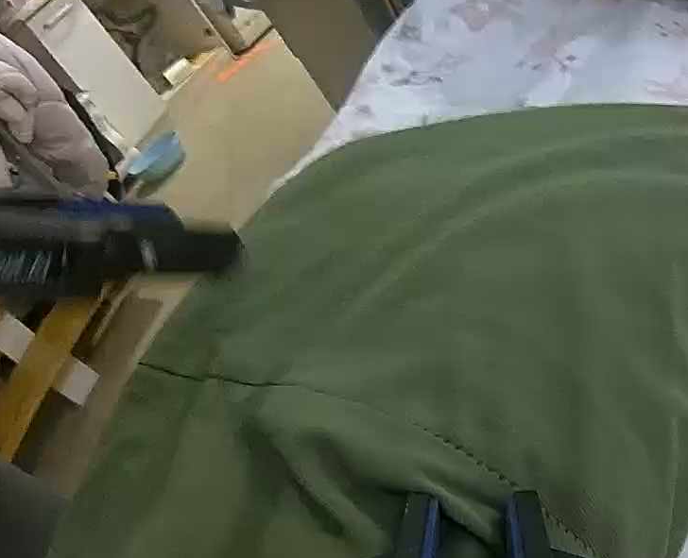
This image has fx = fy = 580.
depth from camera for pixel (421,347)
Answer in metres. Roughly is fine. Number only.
0.14
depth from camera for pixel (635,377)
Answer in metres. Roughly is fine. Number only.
0.12
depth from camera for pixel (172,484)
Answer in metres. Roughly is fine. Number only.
0.15
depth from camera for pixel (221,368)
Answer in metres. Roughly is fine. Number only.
0.16
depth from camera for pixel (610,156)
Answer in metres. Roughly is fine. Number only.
0.16
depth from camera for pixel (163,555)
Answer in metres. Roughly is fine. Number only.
0.14
